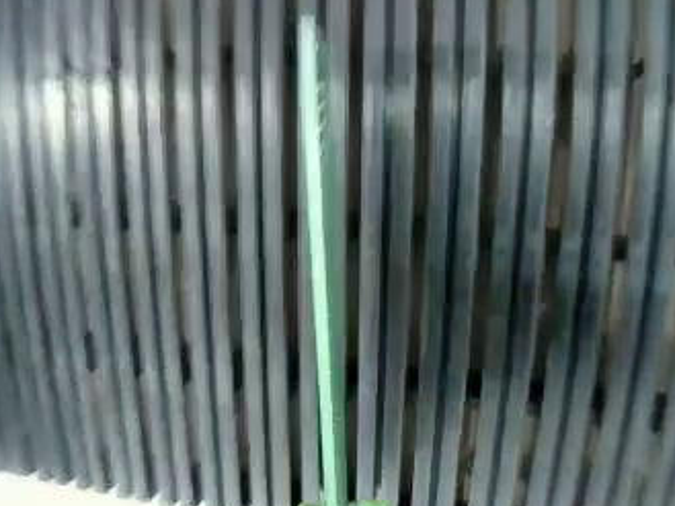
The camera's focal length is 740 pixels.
### Camera distance of point (175, 345)? Measure in centimetres. Answer in a sentence.
I'd say 19.5 centimetres.

### Camera distance of point (195, 496)? Measure in centimetres. Answer in a sentence.
I'd say 21.0 centimetres.

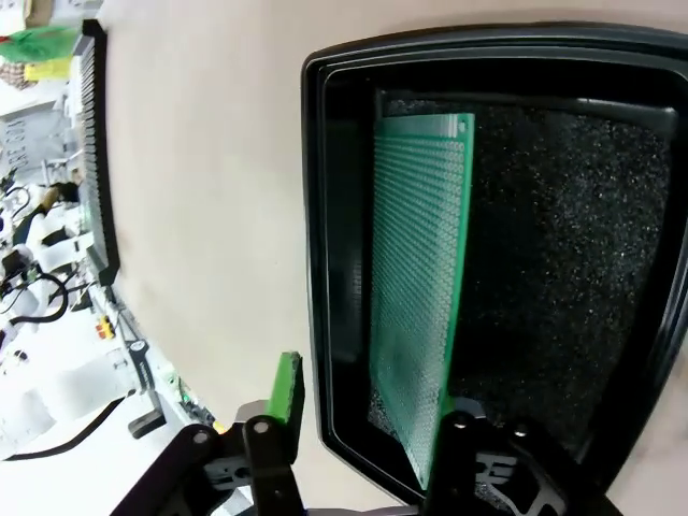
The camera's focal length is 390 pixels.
### Camera distance of the black tray at (316, 194)? Measure in centimetres. Answer in a sentence.
I'd say 14.8 centimetres.

### Camera distance of the tabletop at (204, 216)? Measure in centimetres. Answer in a sentence.
I'd say 29.8 centimetres.

